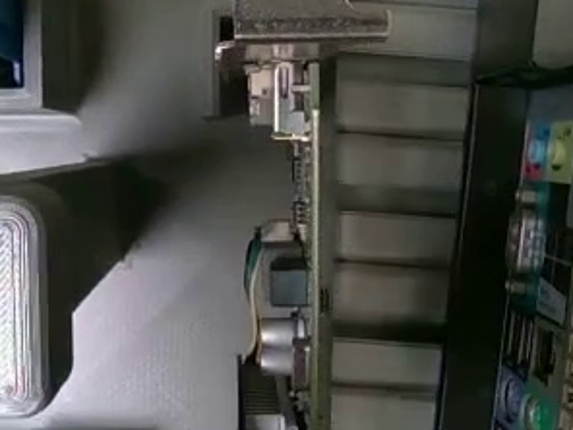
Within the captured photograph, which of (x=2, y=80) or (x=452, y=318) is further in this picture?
(x=452, y=318)

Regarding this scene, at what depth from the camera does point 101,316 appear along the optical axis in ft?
0.759

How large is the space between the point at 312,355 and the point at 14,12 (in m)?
0.109

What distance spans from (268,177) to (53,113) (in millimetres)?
65

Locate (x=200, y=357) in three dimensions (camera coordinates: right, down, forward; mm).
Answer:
(-27, 44, 235)

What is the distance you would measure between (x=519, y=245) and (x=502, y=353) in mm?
34

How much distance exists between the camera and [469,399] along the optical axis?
0.760ft

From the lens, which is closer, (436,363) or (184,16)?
(184,16)

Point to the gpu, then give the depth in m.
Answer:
[306, 299], 0.133 m

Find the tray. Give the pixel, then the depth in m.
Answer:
(159, 367), 0.234 m

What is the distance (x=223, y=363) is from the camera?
0.235 m

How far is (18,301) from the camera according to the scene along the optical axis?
0.289 feet

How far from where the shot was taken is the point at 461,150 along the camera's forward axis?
23.7 centimetres

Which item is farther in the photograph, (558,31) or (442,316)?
(442,316)

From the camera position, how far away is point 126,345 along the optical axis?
0.763 feet

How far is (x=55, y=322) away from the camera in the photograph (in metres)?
0.094

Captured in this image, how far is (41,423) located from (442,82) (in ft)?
0.533

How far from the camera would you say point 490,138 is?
0.221 m

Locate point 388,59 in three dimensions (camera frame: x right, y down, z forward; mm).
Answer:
(30, -47, 234)
